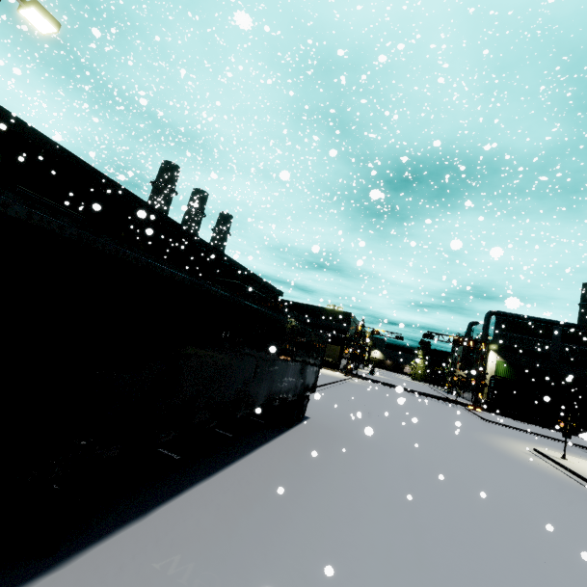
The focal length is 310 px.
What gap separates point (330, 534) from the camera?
574 centimetres

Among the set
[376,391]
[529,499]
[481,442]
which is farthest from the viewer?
[376,391]

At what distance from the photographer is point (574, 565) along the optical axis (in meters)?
6.73

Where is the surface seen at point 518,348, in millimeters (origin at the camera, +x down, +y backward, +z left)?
(8839, -48663, -35850)

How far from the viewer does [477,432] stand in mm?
23097

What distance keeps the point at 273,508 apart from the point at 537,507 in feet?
31.2

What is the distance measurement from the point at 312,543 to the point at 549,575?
16.6 feet

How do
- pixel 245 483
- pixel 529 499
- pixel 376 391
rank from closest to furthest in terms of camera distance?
1. pixel 245 483
2. pixel 529 499
3. pixel 376 391

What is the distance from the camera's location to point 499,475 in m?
12.6

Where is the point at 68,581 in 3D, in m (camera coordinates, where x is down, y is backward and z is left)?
(3.38, -3.60, 2.63)

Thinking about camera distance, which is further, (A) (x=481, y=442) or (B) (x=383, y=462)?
(A) (x=481, y=442)

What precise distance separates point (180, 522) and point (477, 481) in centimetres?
1093

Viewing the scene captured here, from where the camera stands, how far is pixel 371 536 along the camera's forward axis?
5985 mm

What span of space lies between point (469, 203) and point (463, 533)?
7389 millimetres

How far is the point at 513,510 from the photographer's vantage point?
912 cm

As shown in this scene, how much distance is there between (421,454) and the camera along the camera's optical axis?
12969 millimetres

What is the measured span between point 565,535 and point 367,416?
1080 cm

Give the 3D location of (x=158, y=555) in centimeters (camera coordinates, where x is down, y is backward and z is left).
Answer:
(368, -429, 189)

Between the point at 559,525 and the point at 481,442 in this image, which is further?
the point at 481,442

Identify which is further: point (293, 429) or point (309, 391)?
point (309, 391)

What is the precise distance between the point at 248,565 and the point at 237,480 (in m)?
2.56

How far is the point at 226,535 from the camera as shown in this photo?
502cm

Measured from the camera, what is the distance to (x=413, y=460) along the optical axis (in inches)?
466
